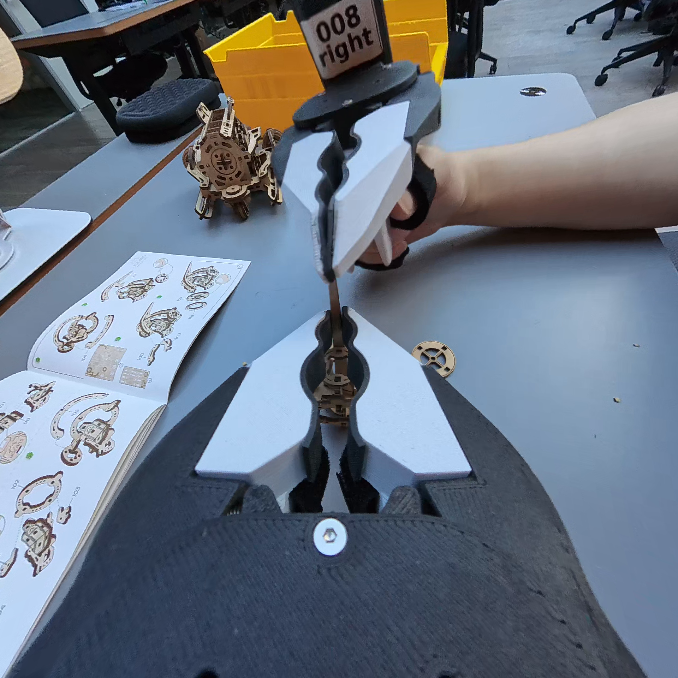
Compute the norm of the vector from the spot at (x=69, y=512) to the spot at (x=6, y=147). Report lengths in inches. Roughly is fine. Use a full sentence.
The Euclidean distance from the spot at (x=69, y=512) to the spot at (x=6, y=147) measures 190 in.

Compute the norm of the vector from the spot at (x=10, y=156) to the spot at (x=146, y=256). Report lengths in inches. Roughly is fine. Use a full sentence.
The Euclidean distance from the spot at (x=10, y=156) to the spot at (x=146, y=256) measures 167 in.

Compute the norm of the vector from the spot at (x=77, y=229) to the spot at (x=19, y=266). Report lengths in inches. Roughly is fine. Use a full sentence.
The Euclidean distance from the spot at (x=77, y=229) to the spot at (x=19, y=266) measures 3 in.

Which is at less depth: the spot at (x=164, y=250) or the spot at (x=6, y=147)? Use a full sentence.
Of the spot at (x=164, y=250) and the spot at (x=6, y=147), the lower depth value goes to the spot at (x=164, y=250).

